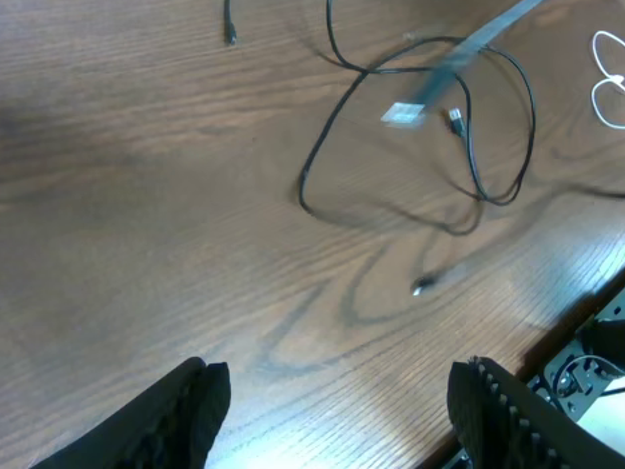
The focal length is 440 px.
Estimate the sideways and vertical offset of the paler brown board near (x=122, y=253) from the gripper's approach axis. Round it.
left by 19 centimeters / down by 11 centimeters

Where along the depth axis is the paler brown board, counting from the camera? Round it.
about 37 centimeters

